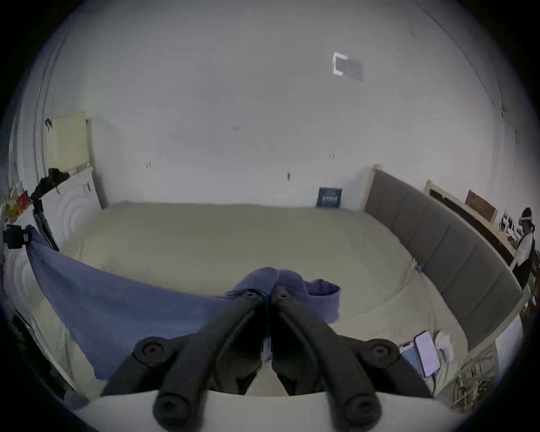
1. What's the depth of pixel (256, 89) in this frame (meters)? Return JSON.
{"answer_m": 0.722}
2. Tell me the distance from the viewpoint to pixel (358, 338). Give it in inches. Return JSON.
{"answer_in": 12.3}
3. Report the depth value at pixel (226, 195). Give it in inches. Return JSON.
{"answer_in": 40.2}
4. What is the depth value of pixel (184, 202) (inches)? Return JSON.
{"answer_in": 40.1}
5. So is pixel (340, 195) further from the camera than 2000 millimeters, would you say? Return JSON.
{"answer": false}
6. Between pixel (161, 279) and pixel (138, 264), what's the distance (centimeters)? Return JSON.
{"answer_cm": 14.9}
